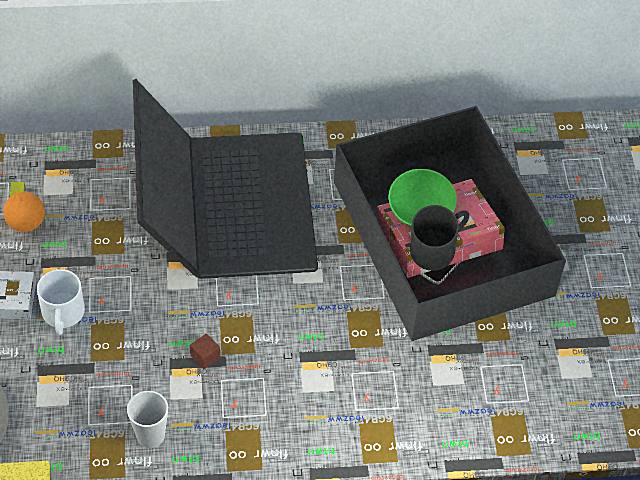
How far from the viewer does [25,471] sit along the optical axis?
8.412 ft

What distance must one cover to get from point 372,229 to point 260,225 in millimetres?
232

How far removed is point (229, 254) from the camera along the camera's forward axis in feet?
9.397

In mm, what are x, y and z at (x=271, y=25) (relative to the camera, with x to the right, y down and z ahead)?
(-96, -423, 2936)

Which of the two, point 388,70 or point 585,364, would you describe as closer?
point 585,364

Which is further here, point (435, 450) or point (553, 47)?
point (553, 47)

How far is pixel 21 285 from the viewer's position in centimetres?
278.0

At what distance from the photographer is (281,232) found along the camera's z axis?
290.1cm

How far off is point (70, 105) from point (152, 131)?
0.988ft

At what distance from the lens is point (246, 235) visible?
9.492 feet

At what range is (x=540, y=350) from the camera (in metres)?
2.777

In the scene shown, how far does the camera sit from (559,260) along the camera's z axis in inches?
108.36

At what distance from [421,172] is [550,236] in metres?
0.279

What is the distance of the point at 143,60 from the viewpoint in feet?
9.802

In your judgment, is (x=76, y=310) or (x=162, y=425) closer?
(x=162, y=425)

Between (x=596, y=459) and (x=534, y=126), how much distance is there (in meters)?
0.774

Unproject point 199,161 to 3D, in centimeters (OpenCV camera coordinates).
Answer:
(-24.3, -15.8, 299.7)
